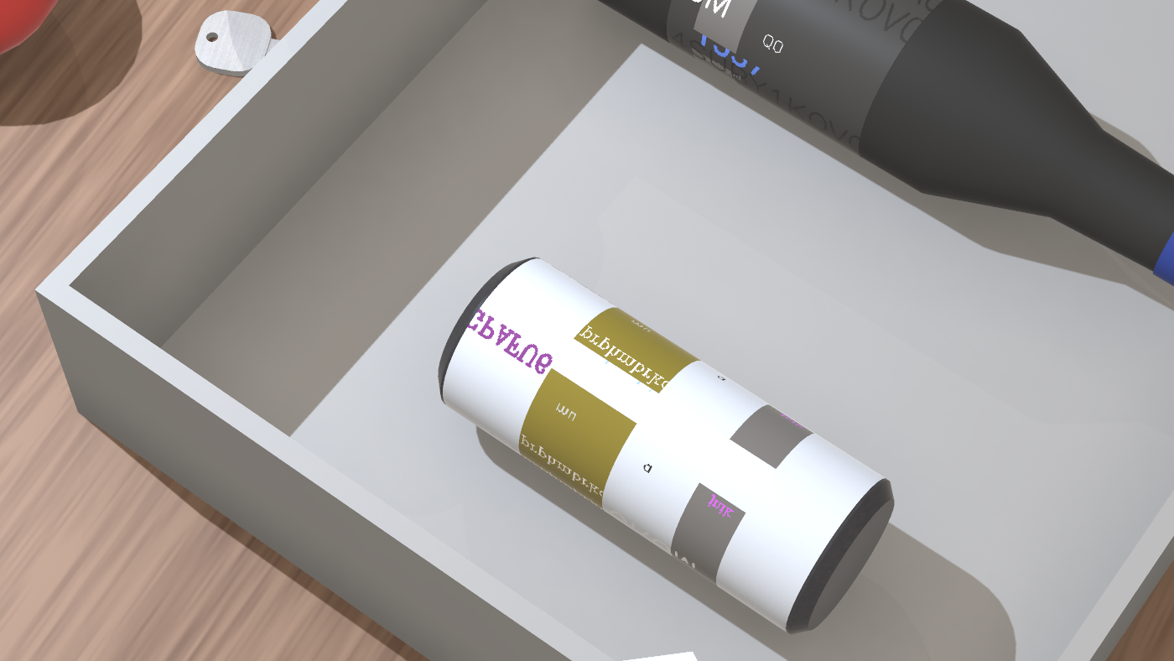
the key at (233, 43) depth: 83.6 centimeters
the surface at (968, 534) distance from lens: 74.9 centimeters
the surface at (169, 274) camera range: 75.5 centimeters
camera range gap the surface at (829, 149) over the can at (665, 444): 11.2 centimeters
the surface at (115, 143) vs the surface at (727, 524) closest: The surface at (727, 524)
